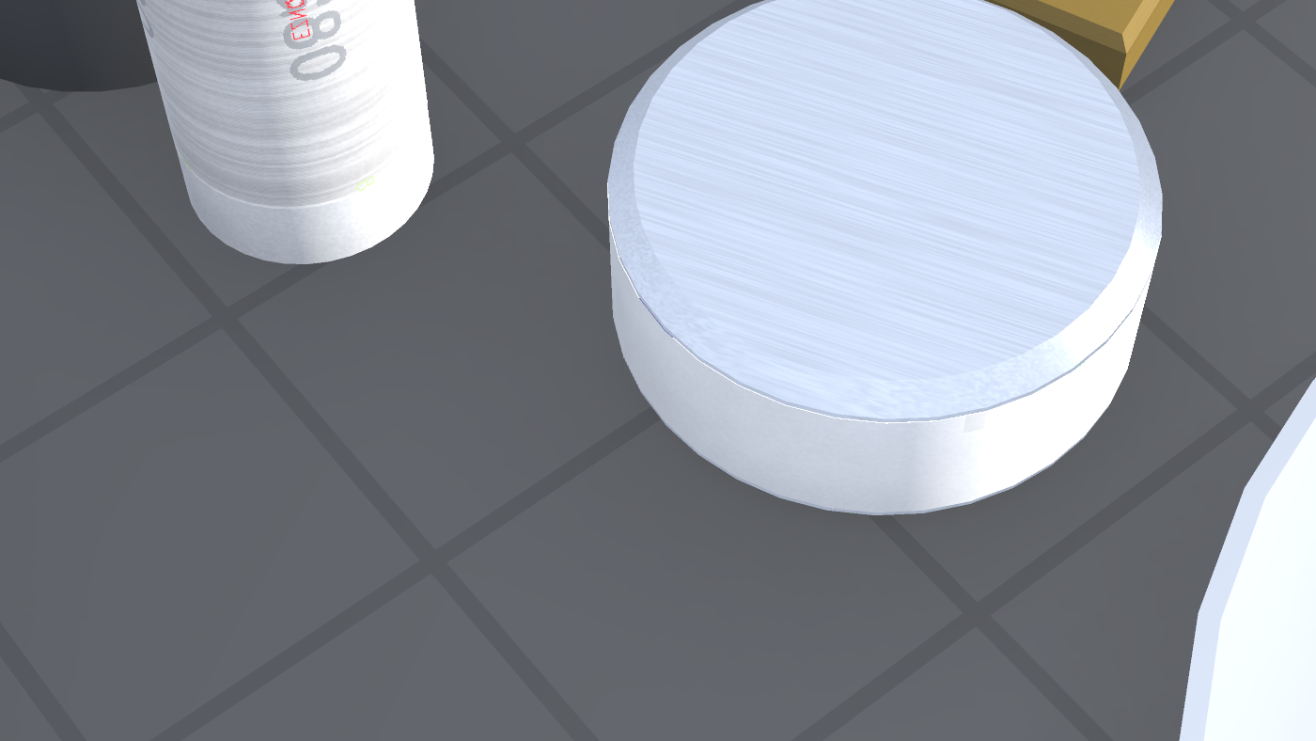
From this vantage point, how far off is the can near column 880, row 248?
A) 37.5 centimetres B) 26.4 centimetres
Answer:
A
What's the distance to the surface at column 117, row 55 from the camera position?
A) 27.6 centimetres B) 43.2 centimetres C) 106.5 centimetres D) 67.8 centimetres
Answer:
B
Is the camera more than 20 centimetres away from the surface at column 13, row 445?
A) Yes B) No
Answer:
A
